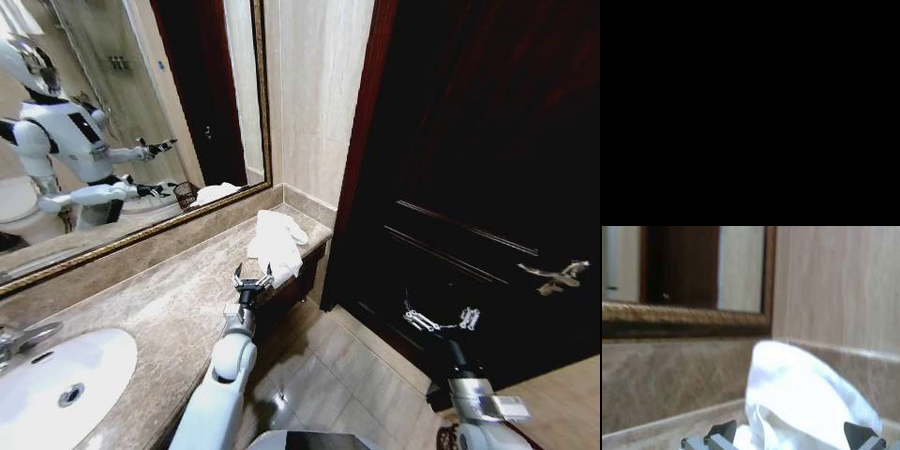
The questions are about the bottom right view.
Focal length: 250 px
What's the distance from my viewpoint to point x=772, y=323 (millimeters)? -> 692
What's the distance to point x=626, y=366 from the camera position (millimeters)? -> 426
Say how much deeper point x=775, y=307 sits than point x=693, y=326. Measure in millimeters. -> 193
Tell me the distance from the camera to point x=696, y=367. Measure in millimeters. -> 522
